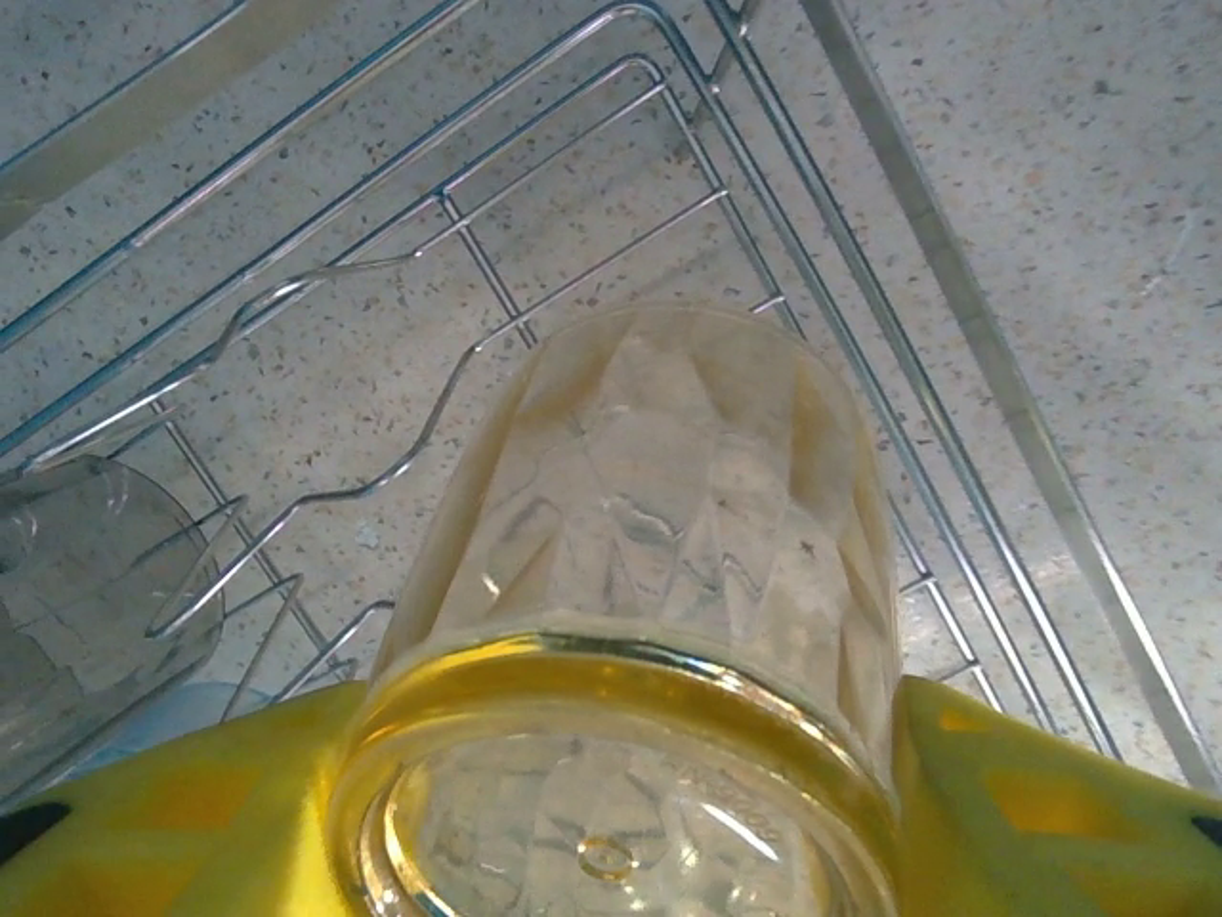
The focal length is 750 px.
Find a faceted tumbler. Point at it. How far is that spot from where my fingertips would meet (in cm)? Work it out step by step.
Where the fingertips would meet: at (620, 730), depth ≈ 9.3 cm
Faceted tumbler: at (625, 715), depth ≈ 6.2 cm
Ahead = object depth - fingertip depth = 6.2 - 9.3 = -3.1 cm
Right of the fingertips ≈ 0.0 cm
Down from the fingertips ≈ -1.3 cm
Straight-line distance = √(ahead² + right² + down²) = √((-3.1)² + 0.0² + (-1.3)²) = 3.4 cm
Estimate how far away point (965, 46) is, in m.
0.198
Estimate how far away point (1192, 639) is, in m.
0.226
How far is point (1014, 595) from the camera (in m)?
0.230
